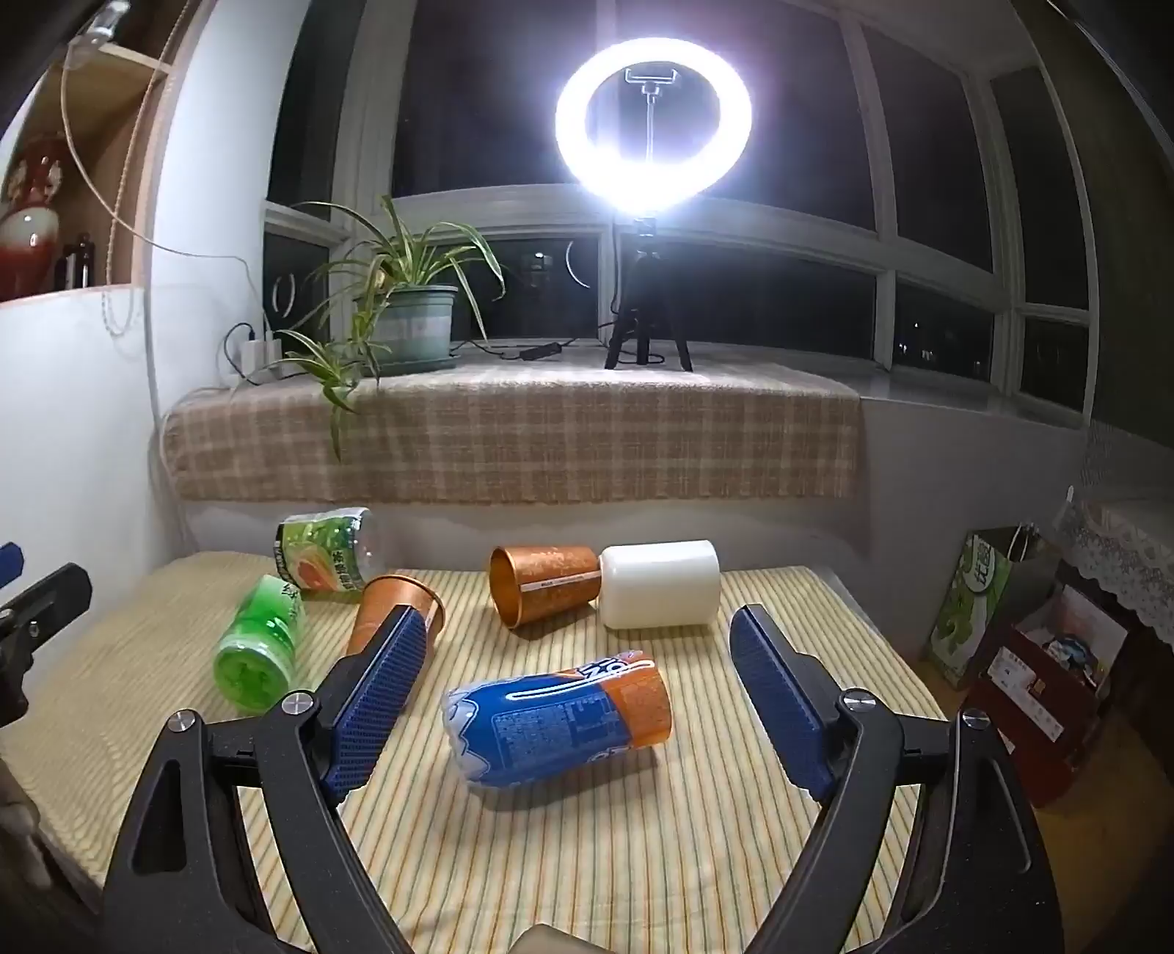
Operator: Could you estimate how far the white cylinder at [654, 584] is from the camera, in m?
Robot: approximately 0.346m
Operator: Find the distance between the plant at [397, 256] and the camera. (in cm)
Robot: approximately 51.0cm
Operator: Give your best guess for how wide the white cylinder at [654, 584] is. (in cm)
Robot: approximately 9.5cm
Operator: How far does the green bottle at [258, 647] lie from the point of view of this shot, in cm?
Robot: approximately 23.3cm
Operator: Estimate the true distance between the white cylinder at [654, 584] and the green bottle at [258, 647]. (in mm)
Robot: approximately 298mm
